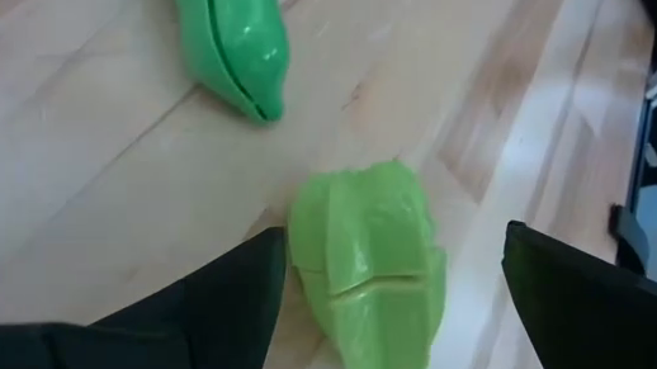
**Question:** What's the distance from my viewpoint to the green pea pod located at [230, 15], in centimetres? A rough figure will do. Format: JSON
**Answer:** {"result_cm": 12}

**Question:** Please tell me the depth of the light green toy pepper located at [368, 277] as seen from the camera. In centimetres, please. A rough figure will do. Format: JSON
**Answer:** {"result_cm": 12}

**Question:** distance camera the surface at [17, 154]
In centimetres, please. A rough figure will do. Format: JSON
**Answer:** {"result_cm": 11}

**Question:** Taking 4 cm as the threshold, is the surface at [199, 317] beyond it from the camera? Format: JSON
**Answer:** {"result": true}

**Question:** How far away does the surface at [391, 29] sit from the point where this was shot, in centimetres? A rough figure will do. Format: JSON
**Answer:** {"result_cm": 19}

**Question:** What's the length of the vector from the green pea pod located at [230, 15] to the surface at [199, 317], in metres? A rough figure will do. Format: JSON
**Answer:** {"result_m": 0.09}

